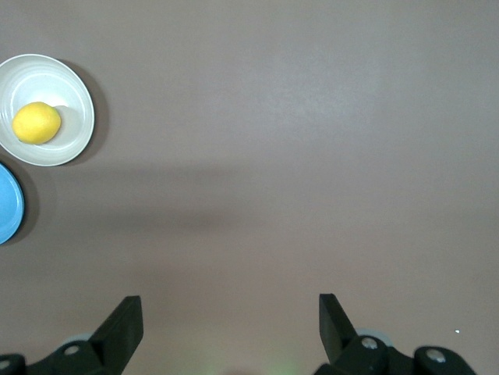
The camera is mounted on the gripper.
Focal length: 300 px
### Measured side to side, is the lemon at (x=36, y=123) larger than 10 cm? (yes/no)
no

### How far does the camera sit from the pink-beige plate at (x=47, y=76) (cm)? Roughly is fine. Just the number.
55

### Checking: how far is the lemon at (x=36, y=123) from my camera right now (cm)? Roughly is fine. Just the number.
51

